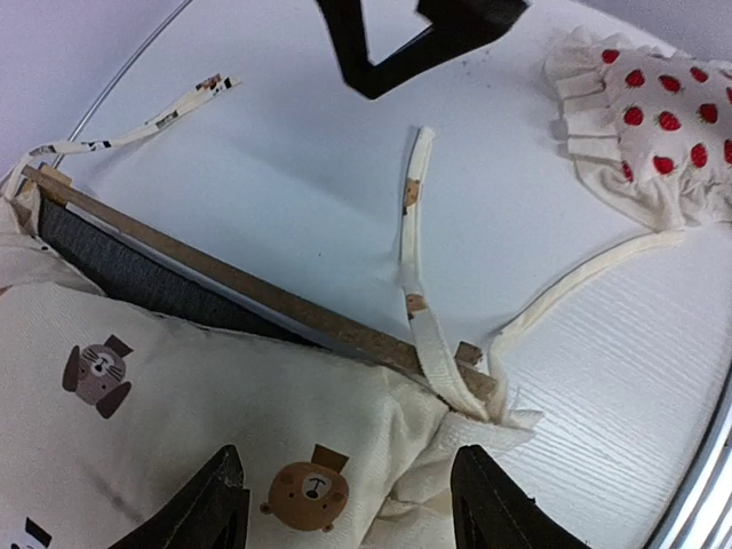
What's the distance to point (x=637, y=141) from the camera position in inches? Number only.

8.4

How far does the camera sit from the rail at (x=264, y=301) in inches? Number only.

6.1

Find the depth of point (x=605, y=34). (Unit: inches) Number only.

11.0

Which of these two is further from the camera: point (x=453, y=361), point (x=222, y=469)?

point (x=453, y=361)

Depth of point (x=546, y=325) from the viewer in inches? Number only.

9.0

